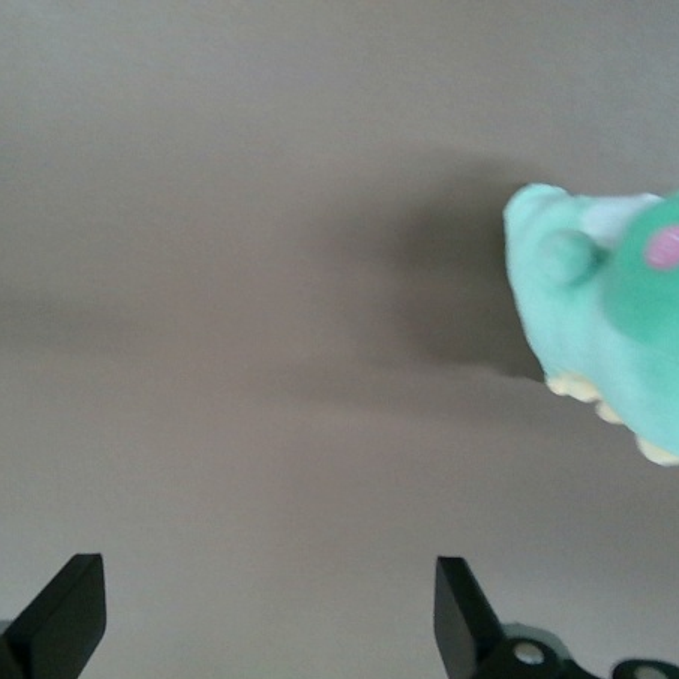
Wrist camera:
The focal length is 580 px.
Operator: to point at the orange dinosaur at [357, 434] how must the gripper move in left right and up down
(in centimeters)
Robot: no orange dinosaur in view
Operator: Locate a green plush dinosaur with one point.
Robot: [669, 338]
